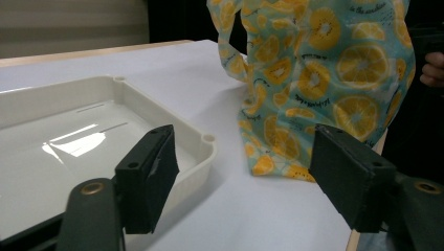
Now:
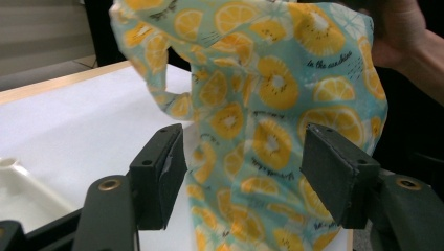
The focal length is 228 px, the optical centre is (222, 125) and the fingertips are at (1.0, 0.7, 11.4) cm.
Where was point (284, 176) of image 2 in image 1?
[321, 103]
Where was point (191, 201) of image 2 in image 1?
[241, 129]
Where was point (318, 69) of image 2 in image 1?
[358, 14]
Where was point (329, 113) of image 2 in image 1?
[362, 50]
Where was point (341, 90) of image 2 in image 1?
[374, 32]
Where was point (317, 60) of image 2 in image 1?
[358, 7]
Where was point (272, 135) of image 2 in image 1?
[315, 72]
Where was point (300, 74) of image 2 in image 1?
[343, 17]
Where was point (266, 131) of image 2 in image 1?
[310, 71]
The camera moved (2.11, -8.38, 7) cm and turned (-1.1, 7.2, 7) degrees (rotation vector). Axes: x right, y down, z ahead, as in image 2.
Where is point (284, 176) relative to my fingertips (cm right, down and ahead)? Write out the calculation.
In image 1: (321, 103)
Lens distortion: small
With the camera's turn undone = (321, 103) rotated by (1.1, -7.2, -7) degrees = (285, 90)
Shift in y = 90 − 176 = -86 px
Pixels from centre = 90 − 125 = -35 px
Depth = (focal length × move down − pixels from centre × move ahead) / shift = (228 × (-8.38) − (-35) × 7) / (-86) = (-1910.64 − (-245)) / (-86) = -1665.64 / (-86) = 19.4 cm
Right of the camera = (x − centre x) × depth / focal length = (284 − 222) × 19.4 / 228 = 5.3 cm
Down from the camera = (y − centre y) × depth / focal length = (176 − 125) × 19.4 / 228 = 4.3 cm
Offset = (right, down, depth) − fingertips = (5.3, 4.3, 19.4) − (1.0, 0.7, 11.4) = (4.3, 3.6, 8.0) cm
Would the fingertips close on that exact spot? no
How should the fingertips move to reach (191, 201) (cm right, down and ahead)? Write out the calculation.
In image 1: (241, 129)
Lens distortion: small
With the camera's turn undone = (241, 129) rotated by (1.1, -7.2, -7) degrees = (212, 124)
Shift in y = 124 − 201 = -77 px
Pixels from centre = 124 − 125 = -1 px
Depth = (focal length × move down − pixels from centre × move ahead) / shift = (228 × (-8.38) − (-1) × 7) / (-77) = (-1910.64 − (-7)) / (-77) = -1903.64 / (-77) = 24.7 cm
Right of the camera = (x − centre x) × depth / focal length = (191 − 222) × 24.7 / 228 = -3.4 cm
Down from the camera = (y − centre y) × depth / focal length = (201 − 125) × 24.7 / 228 = 8.2 cm
Offset = (right, down, depth) − fingertips = (-3.4, 8.2, 24.7) − (1.0, 0.7, 11.4) = (-4.4, 7.5, 13.3) cm
Would the fingertips close on that exact spot? no
